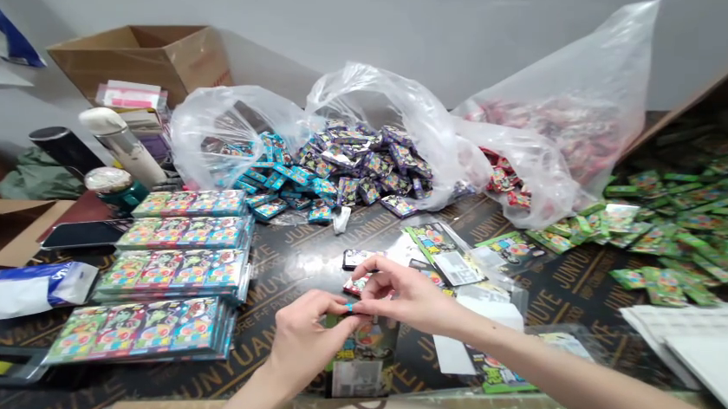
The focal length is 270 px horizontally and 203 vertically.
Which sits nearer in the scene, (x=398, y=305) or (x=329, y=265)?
(x=398, y=305)

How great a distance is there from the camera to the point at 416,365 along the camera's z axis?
1.310 feet

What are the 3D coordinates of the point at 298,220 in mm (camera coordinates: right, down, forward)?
(-150, 51, 599)

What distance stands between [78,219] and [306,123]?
0.611 m

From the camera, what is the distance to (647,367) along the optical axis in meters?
0.449

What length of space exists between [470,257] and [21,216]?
1482 mm

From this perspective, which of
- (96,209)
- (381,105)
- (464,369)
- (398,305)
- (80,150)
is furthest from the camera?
(381,105)

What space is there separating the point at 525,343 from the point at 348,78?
1.918ft

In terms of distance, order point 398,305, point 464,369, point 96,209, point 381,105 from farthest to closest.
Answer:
point 381,105, point 96,209, point 464,369, point 398,305

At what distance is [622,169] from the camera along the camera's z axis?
0.741 m

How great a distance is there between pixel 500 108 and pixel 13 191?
199.5 centimetres

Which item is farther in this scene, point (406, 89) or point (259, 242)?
point (406, 89)

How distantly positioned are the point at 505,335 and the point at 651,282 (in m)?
0.511

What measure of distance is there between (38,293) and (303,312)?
0.453m

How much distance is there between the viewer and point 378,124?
81.8 centimetres

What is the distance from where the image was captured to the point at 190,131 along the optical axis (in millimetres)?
487

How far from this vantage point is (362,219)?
631 millimetres

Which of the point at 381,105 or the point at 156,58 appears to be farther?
the point at 381,105

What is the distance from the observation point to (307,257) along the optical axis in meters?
0.521

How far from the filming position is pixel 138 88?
616mm

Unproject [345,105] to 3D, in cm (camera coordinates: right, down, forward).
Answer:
(-5.2, -33.2, 71.4)

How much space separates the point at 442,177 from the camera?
62.6cm

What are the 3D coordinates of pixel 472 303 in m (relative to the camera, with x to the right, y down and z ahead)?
(0.183, 0.230, 0.482)
